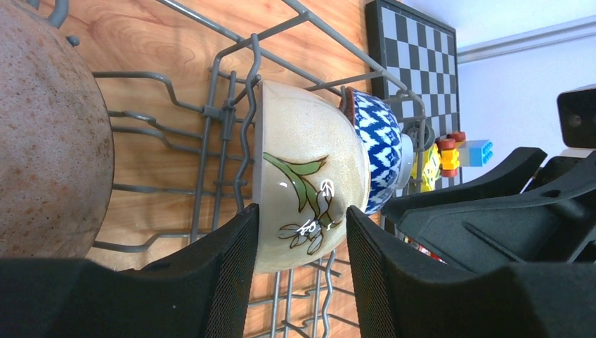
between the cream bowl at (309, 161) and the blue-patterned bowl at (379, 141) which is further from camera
It's the blue-patterned bowl.

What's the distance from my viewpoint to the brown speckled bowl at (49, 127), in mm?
About 77 millimeters from the camera.

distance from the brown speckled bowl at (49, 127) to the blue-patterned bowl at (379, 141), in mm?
I get 178 millimeters.

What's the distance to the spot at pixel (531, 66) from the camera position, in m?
Roughly 0.613 meters from the viewpoint.

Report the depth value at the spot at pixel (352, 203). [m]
Its depth is about 0.160 meters.

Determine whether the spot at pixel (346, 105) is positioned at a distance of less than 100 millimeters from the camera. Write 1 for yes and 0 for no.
0

